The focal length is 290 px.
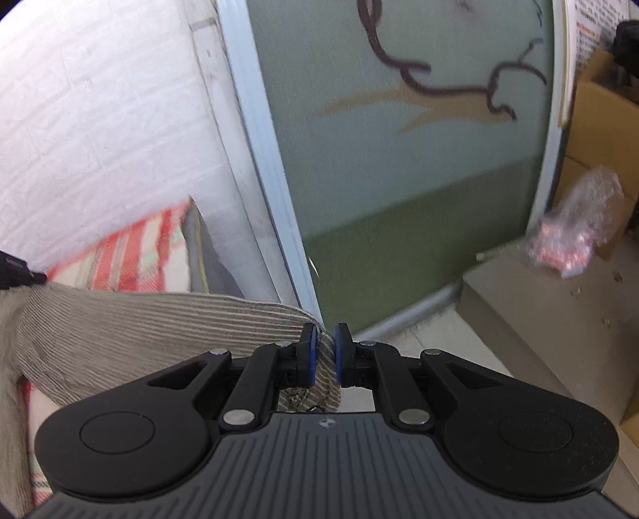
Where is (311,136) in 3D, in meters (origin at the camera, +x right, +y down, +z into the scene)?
(-0.023, -0.198, 0.467)

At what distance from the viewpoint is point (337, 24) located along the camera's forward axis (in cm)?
36.4

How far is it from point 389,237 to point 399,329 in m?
0.38

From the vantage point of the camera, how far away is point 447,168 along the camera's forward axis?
629 mm

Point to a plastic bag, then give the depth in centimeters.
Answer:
(579, 228), 66.2 centimeters

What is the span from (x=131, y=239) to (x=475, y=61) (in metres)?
0.73

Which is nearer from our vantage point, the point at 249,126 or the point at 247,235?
the point at 249,126

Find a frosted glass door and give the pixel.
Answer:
(419, 159)

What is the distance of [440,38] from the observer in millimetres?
430

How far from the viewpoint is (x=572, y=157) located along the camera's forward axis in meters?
0.70

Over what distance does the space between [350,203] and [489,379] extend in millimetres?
531

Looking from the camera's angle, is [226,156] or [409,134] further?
[409,134]

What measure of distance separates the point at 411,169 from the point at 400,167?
32mm

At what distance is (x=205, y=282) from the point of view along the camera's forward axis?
0.28 metres

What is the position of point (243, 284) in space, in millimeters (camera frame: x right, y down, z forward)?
(-171, 58, 604)

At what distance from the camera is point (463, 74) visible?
1.624 ft

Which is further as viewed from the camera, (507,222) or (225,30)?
(507,222)

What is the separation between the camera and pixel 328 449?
47 millimetres

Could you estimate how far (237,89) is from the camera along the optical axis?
35.9 cm
